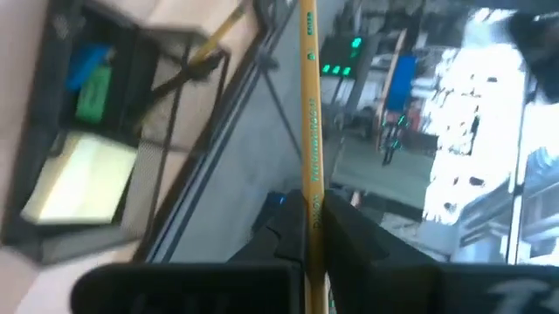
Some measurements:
- What's the range from the camera to the surface at 366,59?
- The surface at 366,59 sits about 3.191 metres away.
- What's the range from the camera to the surface at 217,135?
- The surface at 217,135 sits about 0.425 metres away.
- What's the range from the camera to the surface at 129,15?
- The surface at 129,15 sits about 0.273 metres away.
- What's the range from the camera to the pencil at 309,113?
- The pencil at 309,113 sits about 0.102 metres away.
